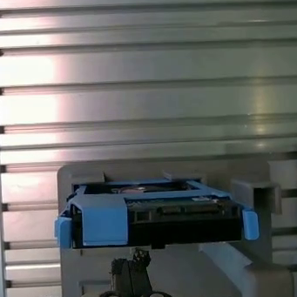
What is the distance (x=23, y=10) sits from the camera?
0.337 metres

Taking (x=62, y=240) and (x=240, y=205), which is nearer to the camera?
(x=62, y=240)

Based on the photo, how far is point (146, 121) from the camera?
0.358 metres

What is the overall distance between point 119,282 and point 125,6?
0.292 meters

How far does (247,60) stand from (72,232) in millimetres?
270

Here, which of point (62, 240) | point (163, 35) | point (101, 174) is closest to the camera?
point (62, 240)

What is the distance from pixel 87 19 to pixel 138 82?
0.274ft

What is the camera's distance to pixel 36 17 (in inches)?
13.34

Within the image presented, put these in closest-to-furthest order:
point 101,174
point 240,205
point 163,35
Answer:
1. point 240,205
2. point 101,174
3. point 163,35

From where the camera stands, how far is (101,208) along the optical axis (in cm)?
19.7

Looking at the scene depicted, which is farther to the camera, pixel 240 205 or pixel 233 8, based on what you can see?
pixel 233 8

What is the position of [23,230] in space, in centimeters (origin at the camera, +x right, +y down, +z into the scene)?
(-12.8, 8.4, 34.4)

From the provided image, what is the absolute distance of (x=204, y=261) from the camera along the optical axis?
14.35 inches

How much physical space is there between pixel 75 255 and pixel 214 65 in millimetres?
241

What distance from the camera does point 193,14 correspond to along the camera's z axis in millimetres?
361

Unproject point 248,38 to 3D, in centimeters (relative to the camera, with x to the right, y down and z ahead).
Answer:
(10.4, -11.6, 37.0)

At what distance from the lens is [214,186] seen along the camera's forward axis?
363mm

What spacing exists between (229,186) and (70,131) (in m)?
0.173

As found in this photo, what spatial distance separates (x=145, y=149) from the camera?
1.178ft

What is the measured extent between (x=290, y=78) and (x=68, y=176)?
253 millimetres

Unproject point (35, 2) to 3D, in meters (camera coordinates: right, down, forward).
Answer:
(-0.115, -0.150, 0.338)

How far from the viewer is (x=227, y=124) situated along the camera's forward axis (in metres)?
0.371

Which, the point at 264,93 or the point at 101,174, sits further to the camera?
the point at 264,93
